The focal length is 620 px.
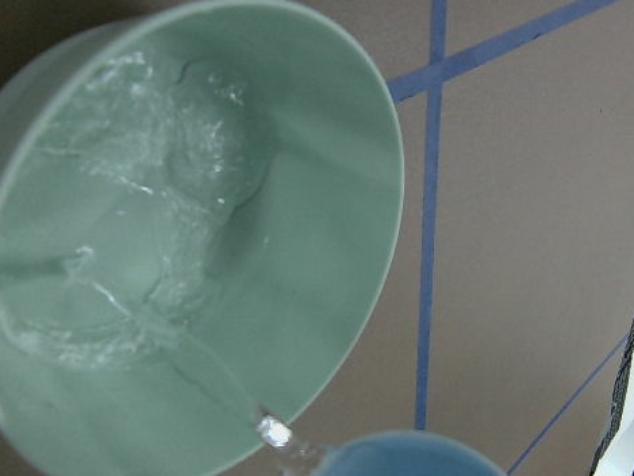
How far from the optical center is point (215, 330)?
0.649 ft

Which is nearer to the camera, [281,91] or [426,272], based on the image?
[281,91]

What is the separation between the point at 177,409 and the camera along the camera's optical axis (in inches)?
6.91

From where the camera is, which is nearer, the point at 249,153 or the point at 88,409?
the point at 88,409

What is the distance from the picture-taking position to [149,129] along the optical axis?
0.548ft

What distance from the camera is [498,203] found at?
33.6 centimetres

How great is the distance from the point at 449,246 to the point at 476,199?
0.03 m

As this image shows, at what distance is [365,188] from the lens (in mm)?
185

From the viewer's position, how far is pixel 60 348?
0.17 m

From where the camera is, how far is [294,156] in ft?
0.62

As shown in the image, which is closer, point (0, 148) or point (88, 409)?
point (0, 148)

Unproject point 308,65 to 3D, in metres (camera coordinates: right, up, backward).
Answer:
(-0.002, 0.043, -0.160)

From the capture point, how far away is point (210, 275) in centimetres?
19.7

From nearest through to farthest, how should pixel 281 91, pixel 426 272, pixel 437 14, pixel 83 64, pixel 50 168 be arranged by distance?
pixel 83 64, pixel 50 168, pixel 281 91, pixel 437 14, pixel 426 272

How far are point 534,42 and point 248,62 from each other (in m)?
0.19

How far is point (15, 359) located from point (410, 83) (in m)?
0.17

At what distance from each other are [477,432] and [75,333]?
34.1cm

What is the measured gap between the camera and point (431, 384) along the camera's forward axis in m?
0.35

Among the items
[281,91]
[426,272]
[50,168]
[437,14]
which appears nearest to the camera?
[50,168]

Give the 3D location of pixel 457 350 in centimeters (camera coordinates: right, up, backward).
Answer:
(8.3, -6.7, -36.4)

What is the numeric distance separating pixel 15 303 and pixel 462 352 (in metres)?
0.27

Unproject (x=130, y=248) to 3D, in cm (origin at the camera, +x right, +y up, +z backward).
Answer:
(-5.1, -0.3, -17.5)

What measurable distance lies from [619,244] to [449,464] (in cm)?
44.3
